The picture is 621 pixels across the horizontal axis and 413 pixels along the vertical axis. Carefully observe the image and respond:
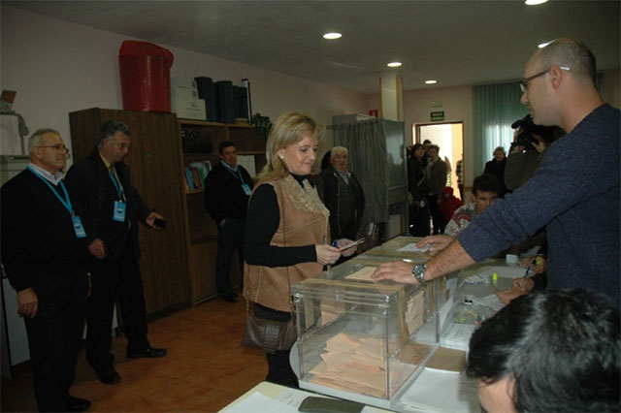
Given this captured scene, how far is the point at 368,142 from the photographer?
6.74m

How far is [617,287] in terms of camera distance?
116 centimetres

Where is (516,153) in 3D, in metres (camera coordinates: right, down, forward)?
(1.52, -0.39, 3.23)

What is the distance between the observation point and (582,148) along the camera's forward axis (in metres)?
1.17

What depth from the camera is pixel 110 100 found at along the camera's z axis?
420 cm

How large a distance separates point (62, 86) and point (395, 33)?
133 inches

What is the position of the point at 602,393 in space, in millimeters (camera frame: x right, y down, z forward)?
(373, 239, 562)

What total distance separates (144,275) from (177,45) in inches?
99.8

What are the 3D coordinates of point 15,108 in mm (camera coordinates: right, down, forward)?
(-2325, -775, 3457)

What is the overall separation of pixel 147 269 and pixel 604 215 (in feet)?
12.3

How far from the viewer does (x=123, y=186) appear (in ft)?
10.6

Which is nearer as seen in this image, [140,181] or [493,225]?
[493,225]

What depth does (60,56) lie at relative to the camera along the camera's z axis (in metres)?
3.79

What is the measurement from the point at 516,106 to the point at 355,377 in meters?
8.82

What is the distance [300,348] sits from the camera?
1377mm

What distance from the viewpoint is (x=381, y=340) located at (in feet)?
4.10

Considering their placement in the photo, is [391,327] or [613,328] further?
[391,327]

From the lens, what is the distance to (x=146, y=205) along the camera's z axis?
3.77 m

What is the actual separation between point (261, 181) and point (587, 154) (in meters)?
1.16

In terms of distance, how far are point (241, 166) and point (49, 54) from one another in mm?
2063

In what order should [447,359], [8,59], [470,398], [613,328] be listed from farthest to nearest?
[8,59], [447,359], [470,398], [613,328]

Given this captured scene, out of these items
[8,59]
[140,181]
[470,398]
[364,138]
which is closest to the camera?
[470,398]
